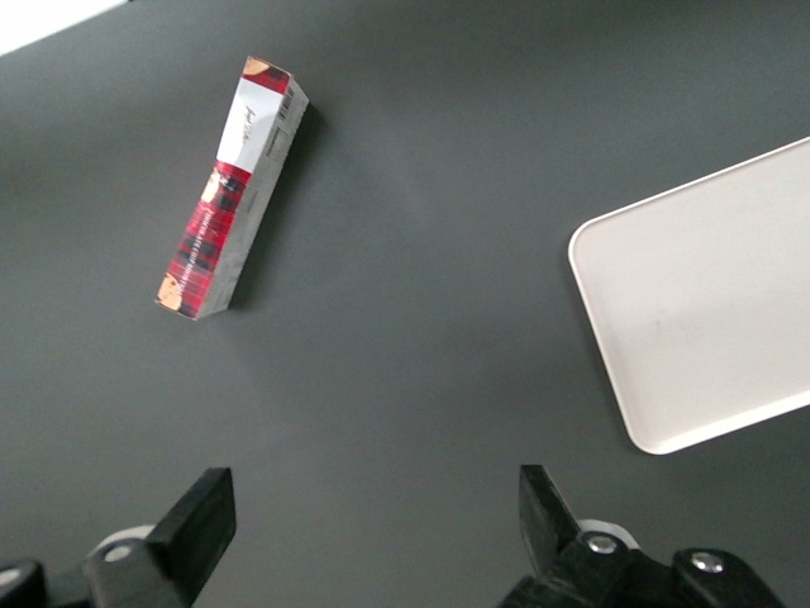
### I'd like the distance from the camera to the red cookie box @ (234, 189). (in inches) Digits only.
16.9

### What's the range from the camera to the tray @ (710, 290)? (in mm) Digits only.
509

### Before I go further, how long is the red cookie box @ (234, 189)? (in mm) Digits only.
234

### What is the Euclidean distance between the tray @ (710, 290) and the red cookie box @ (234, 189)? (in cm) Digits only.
48.2

